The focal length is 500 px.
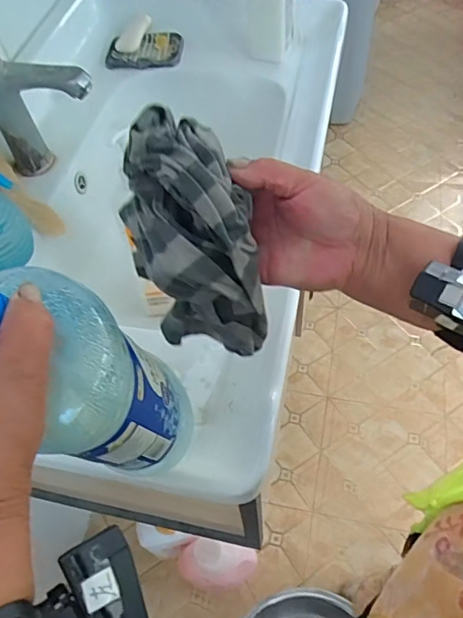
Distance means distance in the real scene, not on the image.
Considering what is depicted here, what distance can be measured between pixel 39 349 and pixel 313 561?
1095 mm

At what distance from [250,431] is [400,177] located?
1692 millimetres

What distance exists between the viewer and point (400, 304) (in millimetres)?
354

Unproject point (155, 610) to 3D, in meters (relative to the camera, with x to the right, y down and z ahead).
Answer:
(-0.162, 0.646, 1.068)

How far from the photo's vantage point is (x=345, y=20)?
76.8 cm

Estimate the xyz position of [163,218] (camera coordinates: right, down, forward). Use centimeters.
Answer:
(-4.4, -5.8, 32.3)

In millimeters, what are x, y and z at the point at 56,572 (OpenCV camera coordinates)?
(-350, 525, 993)

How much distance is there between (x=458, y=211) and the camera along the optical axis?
69.89 inches

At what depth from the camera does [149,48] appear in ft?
2.718

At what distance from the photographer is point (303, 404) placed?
134.7cm

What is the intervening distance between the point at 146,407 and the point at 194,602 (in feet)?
3.204

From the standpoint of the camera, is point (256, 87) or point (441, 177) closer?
point (256, 87)

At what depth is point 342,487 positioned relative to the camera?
1.233 meters

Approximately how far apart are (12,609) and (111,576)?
42 mm

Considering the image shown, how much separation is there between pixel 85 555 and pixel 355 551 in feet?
3.562

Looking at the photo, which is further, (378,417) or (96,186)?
(378,417)

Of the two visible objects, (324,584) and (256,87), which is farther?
(324,584)

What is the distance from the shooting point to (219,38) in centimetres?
82.5

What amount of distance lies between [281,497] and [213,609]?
11.28 inches

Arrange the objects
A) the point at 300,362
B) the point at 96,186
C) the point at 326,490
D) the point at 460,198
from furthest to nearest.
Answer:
1. the point at 460,198
2. the point at 300,362
3. the point at 326,490
4. the point at 96,186

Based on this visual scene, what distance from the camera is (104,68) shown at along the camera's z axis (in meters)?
0.810

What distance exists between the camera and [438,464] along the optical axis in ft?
4.115

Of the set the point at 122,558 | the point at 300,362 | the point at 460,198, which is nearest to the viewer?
the point at 122,558
